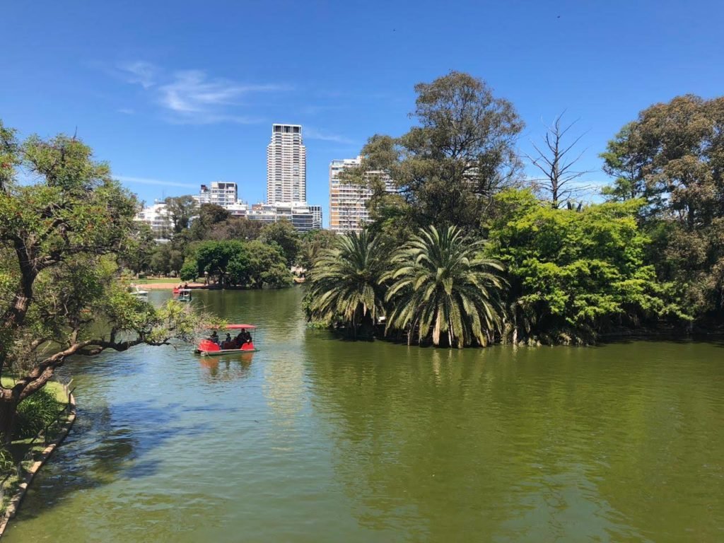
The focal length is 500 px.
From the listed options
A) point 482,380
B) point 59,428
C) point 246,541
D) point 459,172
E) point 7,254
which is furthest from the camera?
point 459,172

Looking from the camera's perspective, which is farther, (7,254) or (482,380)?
(482,380)

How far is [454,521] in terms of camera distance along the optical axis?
956 cm

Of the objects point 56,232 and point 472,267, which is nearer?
point 56,232

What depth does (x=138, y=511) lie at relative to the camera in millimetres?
9906

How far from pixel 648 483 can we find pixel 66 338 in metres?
14.4

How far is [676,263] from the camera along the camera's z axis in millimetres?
29922

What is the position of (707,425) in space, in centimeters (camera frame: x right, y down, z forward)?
(1050, 468, 1508)

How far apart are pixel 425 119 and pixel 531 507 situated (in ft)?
91.8

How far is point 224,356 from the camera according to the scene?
26312 mm

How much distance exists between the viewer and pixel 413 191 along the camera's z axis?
1350 inches

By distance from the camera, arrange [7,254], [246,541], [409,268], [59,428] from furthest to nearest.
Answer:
[409,268] → [59,428] → [7,254] → [246,541]

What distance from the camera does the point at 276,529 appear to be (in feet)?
30.5

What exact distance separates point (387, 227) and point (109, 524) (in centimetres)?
2702

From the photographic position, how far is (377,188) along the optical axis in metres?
35.1

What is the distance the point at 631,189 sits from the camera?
3431cm

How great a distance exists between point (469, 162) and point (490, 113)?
3.42 metres

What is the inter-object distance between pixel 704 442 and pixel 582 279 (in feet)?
51.5

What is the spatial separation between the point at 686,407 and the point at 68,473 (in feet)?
61.6

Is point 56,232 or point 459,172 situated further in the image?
point 459,172

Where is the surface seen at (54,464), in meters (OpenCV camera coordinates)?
(-7.52, 4.72, 12.13)

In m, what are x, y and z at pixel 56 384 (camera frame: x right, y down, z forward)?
(-11.33, 4.21, 18.41)

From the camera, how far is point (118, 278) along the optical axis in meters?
13.2
